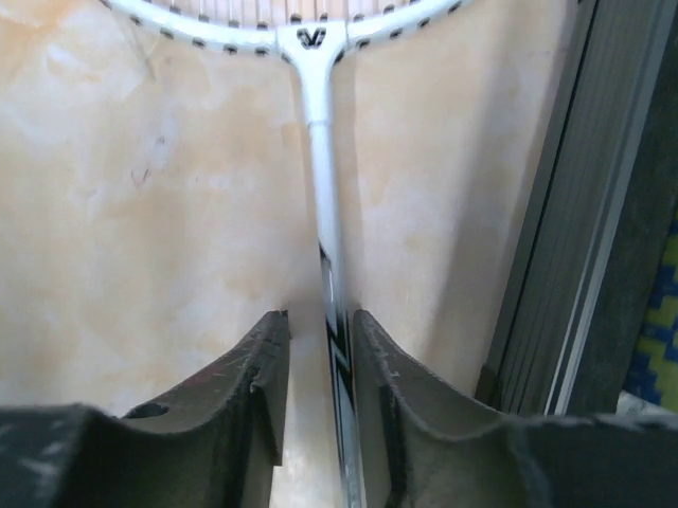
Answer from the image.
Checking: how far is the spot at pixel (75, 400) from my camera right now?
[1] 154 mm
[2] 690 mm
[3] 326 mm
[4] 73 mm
[1] 154 mm
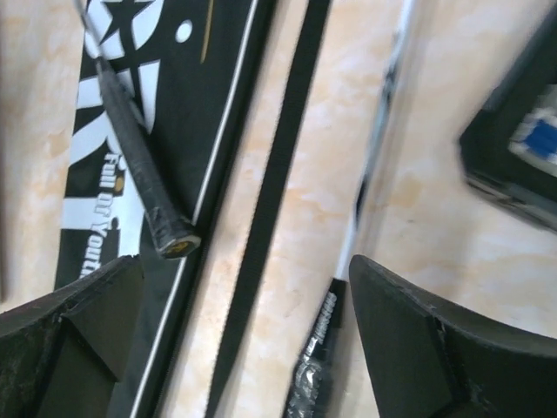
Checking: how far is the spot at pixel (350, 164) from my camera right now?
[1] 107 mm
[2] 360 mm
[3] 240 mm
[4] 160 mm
[3] 240 mm
